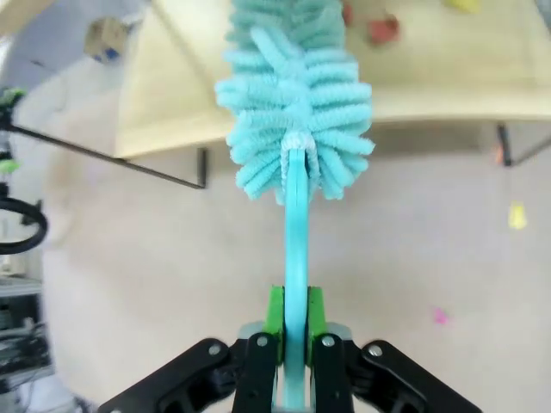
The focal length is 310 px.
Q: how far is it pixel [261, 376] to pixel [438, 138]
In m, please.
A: about 0.341 m
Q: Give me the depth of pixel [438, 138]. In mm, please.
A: about 328 mm
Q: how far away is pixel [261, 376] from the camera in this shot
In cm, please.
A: about 8.9 cm
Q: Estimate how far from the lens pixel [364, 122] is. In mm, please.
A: about 130 mm
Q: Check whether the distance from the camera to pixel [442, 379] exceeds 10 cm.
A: yes
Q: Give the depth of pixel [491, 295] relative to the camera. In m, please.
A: about 0.295 m
